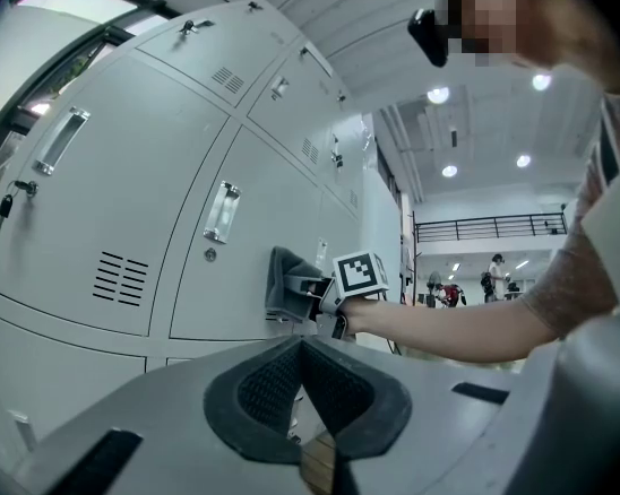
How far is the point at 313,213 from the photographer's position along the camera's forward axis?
1.540 feet

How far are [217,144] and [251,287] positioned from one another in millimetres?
278

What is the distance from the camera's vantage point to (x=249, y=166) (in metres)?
0.315

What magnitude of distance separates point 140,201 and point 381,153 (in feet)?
19.425

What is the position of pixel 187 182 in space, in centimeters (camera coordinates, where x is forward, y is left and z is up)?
(22.2, 19.1, 10.5)

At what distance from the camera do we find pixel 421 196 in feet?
19.466

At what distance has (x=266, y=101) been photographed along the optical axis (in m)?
0.356

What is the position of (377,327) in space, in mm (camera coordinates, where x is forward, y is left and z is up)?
(250, -109, -126)

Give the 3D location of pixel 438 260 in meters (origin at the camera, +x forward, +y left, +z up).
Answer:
(5.536, -4.727, -0.434)

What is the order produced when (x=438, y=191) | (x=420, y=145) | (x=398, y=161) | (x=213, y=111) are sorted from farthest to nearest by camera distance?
(x=438, y=191), (x=398, y=161), (x=420, y=145), (x=213, y=111)

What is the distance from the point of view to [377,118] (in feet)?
12.167

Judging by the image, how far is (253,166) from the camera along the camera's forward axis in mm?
324

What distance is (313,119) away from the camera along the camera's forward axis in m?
0.513

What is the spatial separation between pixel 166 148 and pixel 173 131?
1.41 inches

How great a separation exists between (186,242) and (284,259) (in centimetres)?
18.7

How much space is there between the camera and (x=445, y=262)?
18.001 feet

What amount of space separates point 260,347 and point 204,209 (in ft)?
0.803

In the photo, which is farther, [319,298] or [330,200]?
[330,200]

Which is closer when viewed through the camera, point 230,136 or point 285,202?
point 230,136

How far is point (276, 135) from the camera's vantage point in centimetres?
37.8

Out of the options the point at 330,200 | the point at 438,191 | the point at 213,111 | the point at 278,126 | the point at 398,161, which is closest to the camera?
the point at 213,111

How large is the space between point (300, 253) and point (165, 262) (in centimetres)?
28.6

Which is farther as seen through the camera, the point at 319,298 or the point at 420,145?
the point at 420,145
